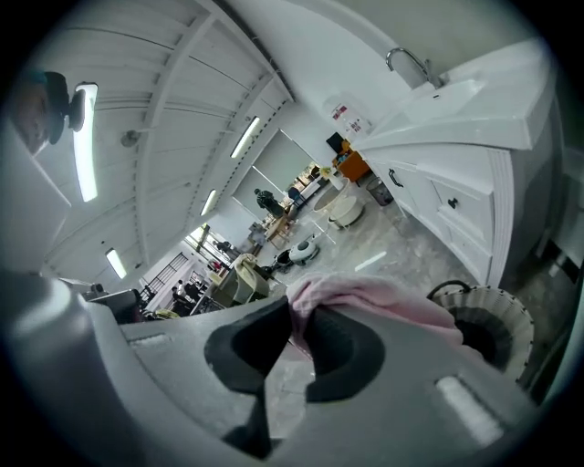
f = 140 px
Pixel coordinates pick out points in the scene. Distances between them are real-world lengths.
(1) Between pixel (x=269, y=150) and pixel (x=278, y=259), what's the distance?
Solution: 13.9 ft
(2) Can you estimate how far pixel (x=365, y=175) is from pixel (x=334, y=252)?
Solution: 6.2 ft
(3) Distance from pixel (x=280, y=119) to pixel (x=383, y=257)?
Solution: 17.2 ft
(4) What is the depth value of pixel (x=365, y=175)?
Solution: 8.3 ft
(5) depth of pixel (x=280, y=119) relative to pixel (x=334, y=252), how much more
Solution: 7.9 ft
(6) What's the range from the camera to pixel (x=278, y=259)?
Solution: 8.6 ft
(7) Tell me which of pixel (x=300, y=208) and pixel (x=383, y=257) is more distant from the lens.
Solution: pixel (x=300, y=208)
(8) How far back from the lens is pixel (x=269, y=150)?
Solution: 15.8 ft
